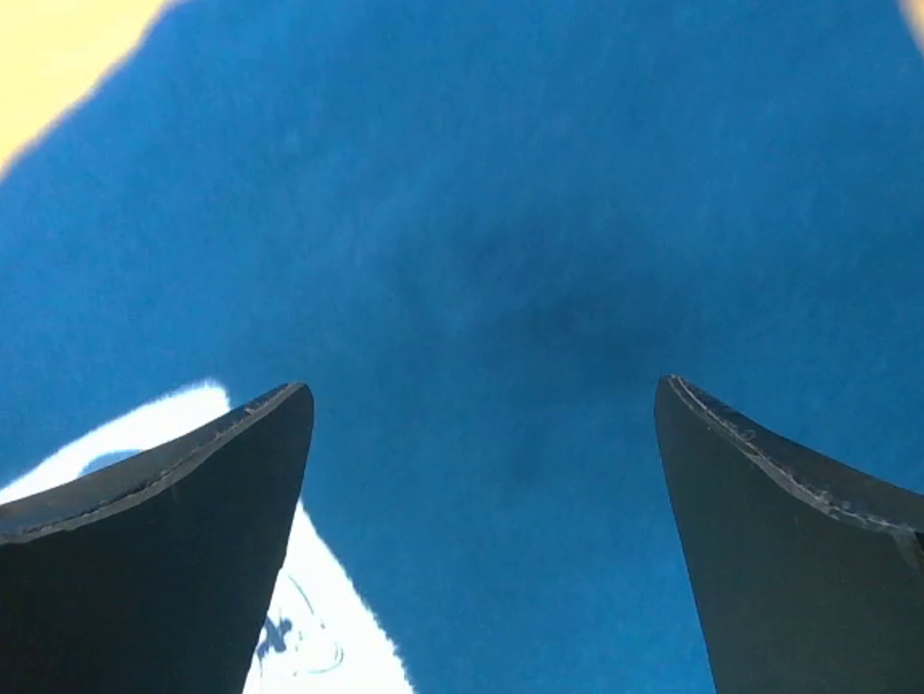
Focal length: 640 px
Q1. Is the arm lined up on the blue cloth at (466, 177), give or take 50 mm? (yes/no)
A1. Yes.

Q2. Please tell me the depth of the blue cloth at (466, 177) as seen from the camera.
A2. Looks like 233 mm.

